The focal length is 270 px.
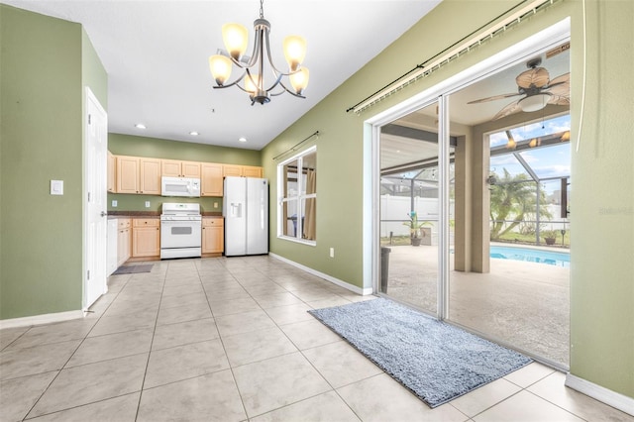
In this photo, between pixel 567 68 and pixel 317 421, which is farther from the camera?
pixel 567 68

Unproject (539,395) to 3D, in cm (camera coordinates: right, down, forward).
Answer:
(115, 95, 141)

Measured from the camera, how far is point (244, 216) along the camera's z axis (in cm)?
629

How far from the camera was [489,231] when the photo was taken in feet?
8.38

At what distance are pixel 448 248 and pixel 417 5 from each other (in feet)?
6.71

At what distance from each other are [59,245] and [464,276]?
12.8 ft

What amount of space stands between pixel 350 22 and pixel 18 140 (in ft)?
9.95

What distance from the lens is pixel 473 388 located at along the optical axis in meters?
1.45

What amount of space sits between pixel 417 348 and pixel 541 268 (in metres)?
2.21

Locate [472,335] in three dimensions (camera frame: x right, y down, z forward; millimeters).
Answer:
(1184, 950, 2082)

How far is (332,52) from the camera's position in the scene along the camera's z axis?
9.53 ft

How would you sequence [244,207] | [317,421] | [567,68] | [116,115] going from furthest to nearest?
[244,207], [116,115], [567,68], [317,421]

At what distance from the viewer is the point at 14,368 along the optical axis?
65.5 inches

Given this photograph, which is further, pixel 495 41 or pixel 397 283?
pixel 397 283

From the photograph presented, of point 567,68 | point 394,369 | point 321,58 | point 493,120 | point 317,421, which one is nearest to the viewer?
point 317,421

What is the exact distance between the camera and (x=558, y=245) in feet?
6.80

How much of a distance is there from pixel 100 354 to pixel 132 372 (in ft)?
1.41

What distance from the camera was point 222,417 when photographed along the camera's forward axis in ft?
4.11

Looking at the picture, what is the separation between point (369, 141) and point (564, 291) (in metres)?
2.70

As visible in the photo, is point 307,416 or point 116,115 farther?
point 116,115

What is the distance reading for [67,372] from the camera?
1.61 metres

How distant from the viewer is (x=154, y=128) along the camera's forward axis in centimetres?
548

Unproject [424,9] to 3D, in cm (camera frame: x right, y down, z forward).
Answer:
(90, -169, 229)
